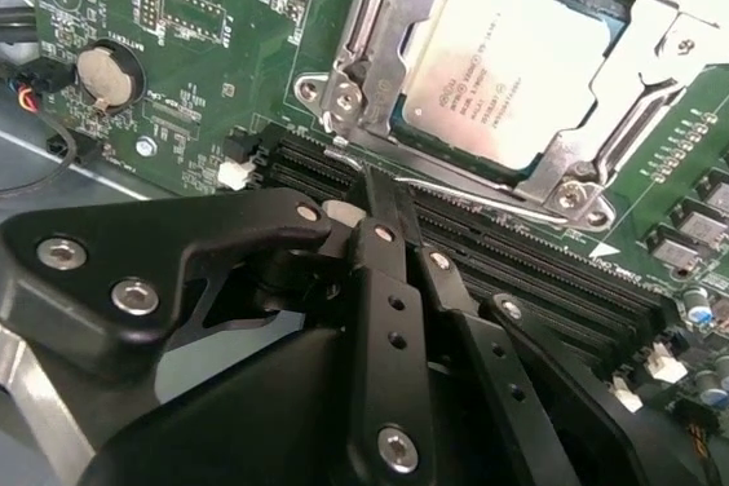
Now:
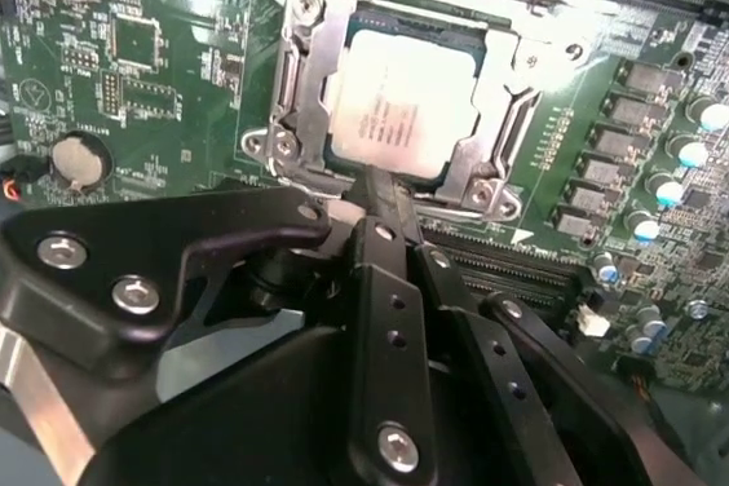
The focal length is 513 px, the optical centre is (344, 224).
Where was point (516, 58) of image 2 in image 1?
[665, 40]
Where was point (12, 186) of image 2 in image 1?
[28, 95]
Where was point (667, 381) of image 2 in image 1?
[727, 434]
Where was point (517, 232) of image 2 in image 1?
[600, 245]
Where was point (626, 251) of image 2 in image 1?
[727, 292]
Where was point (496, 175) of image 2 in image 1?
[596, 178]
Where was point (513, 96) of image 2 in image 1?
[647, 87]
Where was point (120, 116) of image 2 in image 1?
[158, 31]
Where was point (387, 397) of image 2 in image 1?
on the gripper
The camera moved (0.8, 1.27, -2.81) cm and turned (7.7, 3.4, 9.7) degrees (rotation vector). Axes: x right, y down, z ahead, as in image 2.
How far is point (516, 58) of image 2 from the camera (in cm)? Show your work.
Match in image 1: (665, 40)
Lens distortion: small
Corrected for the turn = (665, 40) rotated by (-7.7, -3.4, -9.7) degrees = (585, 74)
Shift in x = 585 - 516 = 69 px
Pixels from centre = 585 - 344 = 241 px
Depth = (focal length * move right - pixels from centre * move ahead) / shift = (513 * 0.8 - 241 * (-2.81)) / 69 = (410.4 - (-677.21)) / 69 = 1087.61 / 69 = 15.8 cm
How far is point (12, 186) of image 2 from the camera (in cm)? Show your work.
Match in image 1: (28, 95)
Lens distortion: small
Corrected for the turn = (28, 95) rotated by (-7.7, -3.4, -9.7) degrees = (-21, 221)
Shift in y = 221 - 186 = 35 px
Pixels from centre = 221 - 224 = -3 px
Depth = (focal length * move down - pixels from centre * move ahead) / shift = (513 * 1.27 - (-3) * (-2.81)) / 35 = (651.51 - 8.43) / 35 = 643.08 / 35 = 18.4 cm
